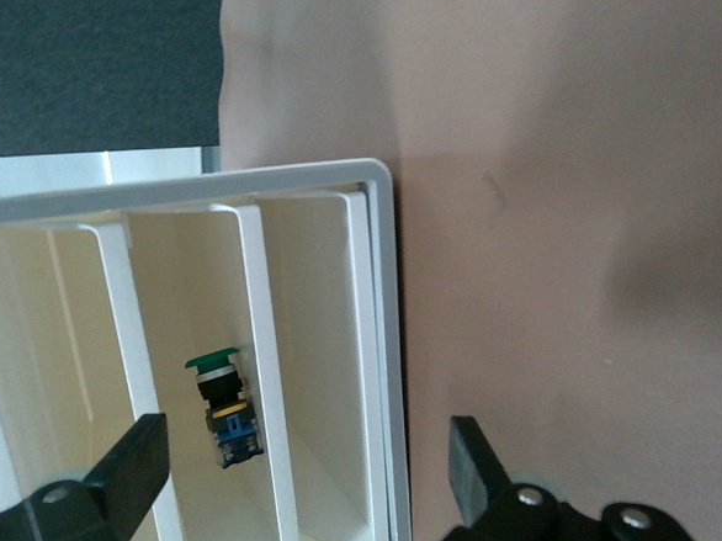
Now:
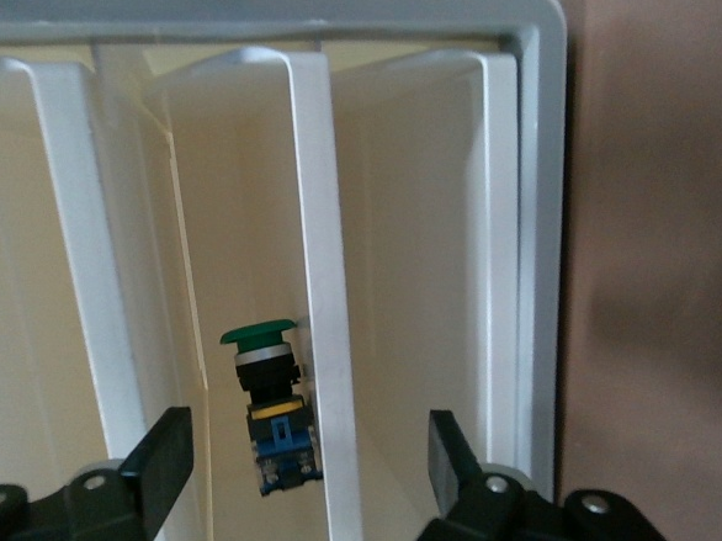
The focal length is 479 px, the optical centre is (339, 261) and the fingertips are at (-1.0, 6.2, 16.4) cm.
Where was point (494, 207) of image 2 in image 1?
[358, 276]
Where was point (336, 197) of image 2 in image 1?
[268, 285]
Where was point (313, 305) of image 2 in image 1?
[257, 344]
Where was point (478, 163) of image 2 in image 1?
[348, 251]
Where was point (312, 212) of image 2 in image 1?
[254, 293]
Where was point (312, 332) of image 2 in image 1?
[257, 360]
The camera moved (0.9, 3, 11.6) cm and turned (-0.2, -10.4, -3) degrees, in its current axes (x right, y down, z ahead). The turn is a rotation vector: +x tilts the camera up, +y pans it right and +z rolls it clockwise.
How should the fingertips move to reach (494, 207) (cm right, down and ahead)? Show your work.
Same point in image 1: (358, 276)
Lens distortion: small
Corrected for the turn = (358, 276) rotated by (0.2, 10.4, 3) degrees = (446, 278)
Disparity in y = 278 - 207 = 71 px
Pixels from centre = 278 - 261 = 17 px
Depth = (focal length · move down - pixels from centre · move ahead) / disparity = (479 · 3 - 17 · 11.6) / 71 = (1437 - 197.2) / 71 = 1239.8 / 71 = 17.5 cm
Right of the camera = (x - centre x) · depth / focal length = (494 - 339) · 17.5 / 479 = 5.7 cm
Down from the camera = (y - centre y) · depth / focal length = (207 - 261) · 17.5 / 479 = -2.0 cm
From the fingertips = (right, down, depth) - fingertips = (5.7, -2.0, 17.5) - (-1.0, 6.2, 16.4) = (6.7, -8.2, 1.1) cm
Would the fingertips close on that exact spot? no
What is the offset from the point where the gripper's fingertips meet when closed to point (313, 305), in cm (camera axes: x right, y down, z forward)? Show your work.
Same point in image 1: (257, 344)
Lens distortion: small
Corrected for the turn = (257, 344) rotated by (0.2, 10.4, 3) degrees = (341, 339)
Disparity in y = 339 - 305 = 34 px
Pixels from centre = 339 - 261 = 78 px
Depth = (focal length · move down - pixels from centre · move ahead) / disparity = (479 · 3 - 78 · 11.6) / 34 = (1437 - 904.8) / 34 = 532.2 / 34 = 15.7 cm
Right of the camera = (x - centre x) · depth / focal length = (313 - 339) · 15.7 / 479 = -0.9 cm
Down from the camera = (y - centre y) · depth / focal length = (305 - 261) · 15.7 / 479 = 1.4 cm
From the fingertips = (right, down, depth) - fingertips = (-0.9, 1.4, 15.7) - (-1.0, 6.2, 16.4) = (0.1, -4.8, -0.7) cm
Would the fingertips close on that exact spot? no
